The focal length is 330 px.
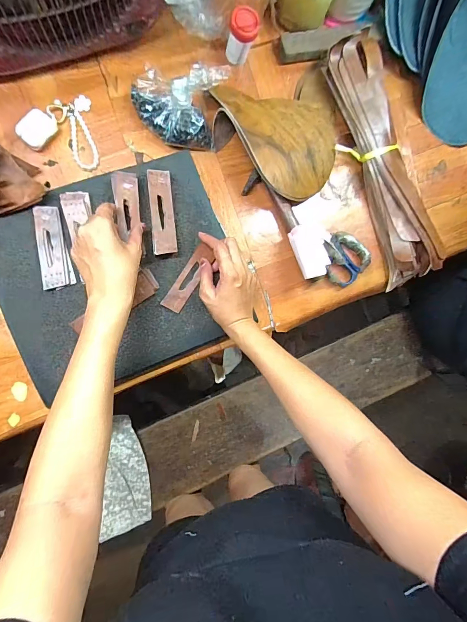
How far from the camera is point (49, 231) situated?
463mm

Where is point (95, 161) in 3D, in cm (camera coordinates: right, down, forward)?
(-21.3, -23.0, 50.5)

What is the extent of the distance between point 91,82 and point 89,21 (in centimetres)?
8.0

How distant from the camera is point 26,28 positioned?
40.9cm

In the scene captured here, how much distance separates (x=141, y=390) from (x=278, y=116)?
1.07 m

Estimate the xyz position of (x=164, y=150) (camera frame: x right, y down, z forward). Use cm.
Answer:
(-11.0, -25.9, 52.7)

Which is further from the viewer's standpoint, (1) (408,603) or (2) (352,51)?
(2) (352,51)

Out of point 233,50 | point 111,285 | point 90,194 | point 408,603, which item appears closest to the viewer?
point 408,603

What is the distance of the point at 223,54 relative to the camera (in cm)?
55.0

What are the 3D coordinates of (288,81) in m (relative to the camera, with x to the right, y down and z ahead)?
(0.095, -0.396, 0.566)

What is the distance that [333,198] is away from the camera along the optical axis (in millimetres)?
579

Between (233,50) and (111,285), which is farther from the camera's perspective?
(233,50)

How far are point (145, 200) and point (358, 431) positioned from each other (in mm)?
413

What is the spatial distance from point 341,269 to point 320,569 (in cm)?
43.7

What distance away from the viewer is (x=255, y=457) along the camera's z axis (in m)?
0.82

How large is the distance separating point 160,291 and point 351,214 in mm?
361

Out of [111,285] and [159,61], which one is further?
[159,61]

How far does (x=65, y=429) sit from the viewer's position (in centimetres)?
33.0

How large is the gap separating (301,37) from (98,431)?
674 mm

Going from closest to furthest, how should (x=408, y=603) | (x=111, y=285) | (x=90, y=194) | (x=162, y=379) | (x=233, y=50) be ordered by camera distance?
1. (x=408, y=603)
2. (x=111, y=285)
3. (x=90, y=194)
4. (x=233, y=50)
5. (x=162, y=379)

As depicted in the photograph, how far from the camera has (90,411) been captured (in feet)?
1.13

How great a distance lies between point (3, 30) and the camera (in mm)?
402

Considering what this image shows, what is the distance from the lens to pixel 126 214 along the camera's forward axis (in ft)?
1.57
